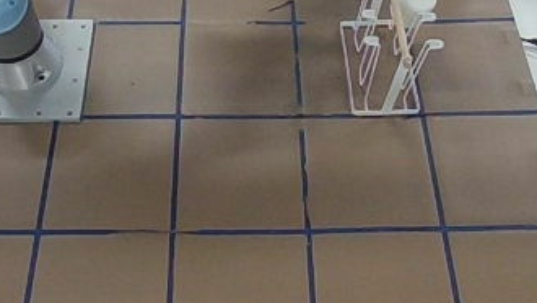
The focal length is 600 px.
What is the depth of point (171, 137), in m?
1.155
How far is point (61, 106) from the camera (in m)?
1.180
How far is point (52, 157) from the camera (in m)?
1.140
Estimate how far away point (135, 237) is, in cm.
105.8
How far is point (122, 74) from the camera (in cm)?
123.1
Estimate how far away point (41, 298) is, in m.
1.005
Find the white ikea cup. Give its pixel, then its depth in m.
(417, 2), 1.126 m
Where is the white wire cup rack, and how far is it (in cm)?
(378, 85), 119.7 cm
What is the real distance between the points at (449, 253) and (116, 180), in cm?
60.8
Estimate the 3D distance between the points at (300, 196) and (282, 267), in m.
0.139
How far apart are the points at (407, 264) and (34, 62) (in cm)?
78.3
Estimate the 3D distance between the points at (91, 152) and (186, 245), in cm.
26.5
